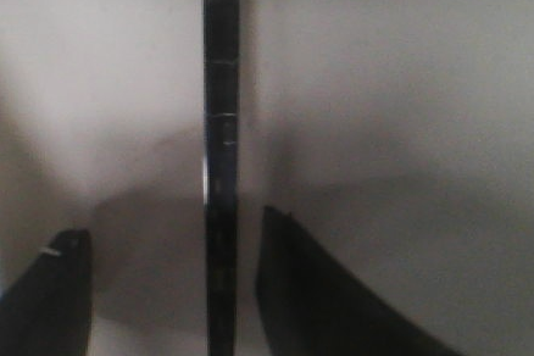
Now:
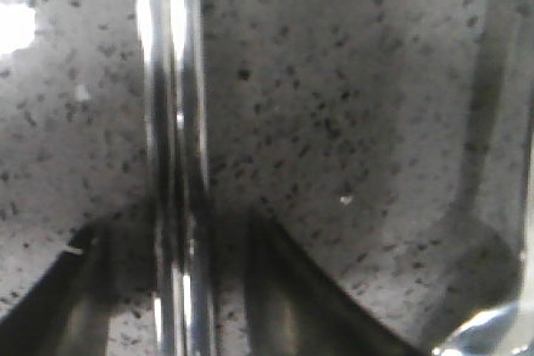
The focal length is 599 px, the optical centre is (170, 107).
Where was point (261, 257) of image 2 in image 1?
on the gripper
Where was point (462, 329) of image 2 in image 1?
out of view
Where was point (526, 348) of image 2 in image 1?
out of view
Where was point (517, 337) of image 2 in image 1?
out of view
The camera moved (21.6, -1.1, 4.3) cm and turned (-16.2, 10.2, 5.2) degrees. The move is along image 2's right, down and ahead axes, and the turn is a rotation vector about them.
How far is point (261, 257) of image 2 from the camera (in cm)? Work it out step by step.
Same point in image 1: it moves with the camera, so can't triangulate
Depth ≈ 9.9 cm
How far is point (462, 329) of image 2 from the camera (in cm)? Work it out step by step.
Same point in image 1: out of view, so can't triangulate
Depth ≈ 14.0 cm
